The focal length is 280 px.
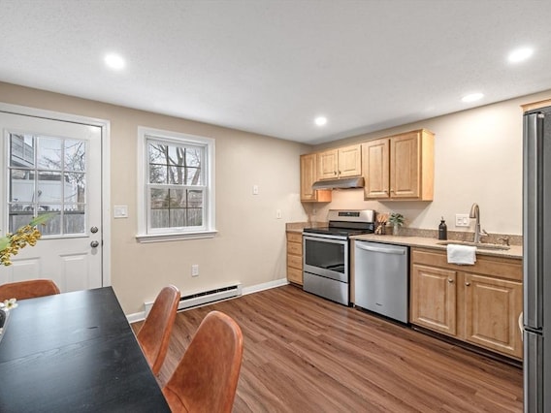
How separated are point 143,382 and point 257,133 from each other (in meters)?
3.55

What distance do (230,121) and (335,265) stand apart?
2238mm

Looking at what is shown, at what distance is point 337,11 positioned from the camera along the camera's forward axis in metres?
1.53

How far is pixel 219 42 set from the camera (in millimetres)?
1779

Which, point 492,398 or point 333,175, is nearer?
point 492,398

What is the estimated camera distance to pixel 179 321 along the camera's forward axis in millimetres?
2958

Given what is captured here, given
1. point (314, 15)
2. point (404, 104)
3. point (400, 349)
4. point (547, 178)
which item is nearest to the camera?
point (547, 178)

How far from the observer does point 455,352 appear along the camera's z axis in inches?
97.4

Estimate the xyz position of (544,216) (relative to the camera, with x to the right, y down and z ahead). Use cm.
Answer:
(98, 4, 107)

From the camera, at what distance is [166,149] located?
10.8 ft

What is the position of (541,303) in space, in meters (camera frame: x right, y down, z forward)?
(0.98, 0.36, 1.09)

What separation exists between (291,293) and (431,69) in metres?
3.03

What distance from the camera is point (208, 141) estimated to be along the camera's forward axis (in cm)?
350

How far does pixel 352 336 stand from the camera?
2691mm

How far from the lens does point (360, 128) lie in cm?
387

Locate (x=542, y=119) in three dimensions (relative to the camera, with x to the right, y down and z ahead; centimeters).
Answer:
(99, -32, 109)

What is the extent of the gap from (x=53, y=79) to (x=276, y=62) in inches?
72.0

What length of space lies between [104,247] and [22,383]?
6.98 feet

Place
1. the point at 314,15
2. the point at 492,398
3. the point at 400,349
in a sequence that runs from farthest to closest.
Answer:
the point at 400,349 → the point at 492,398 → the point at 314,15

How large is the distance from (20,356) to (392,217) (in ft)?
11.8

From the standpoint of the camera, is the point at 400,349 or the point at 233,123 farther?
the point at 233,123

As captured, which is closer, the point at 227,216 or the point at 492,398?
the point at 492,398

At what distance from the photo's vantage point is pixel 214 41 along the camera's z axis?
177 centimetres
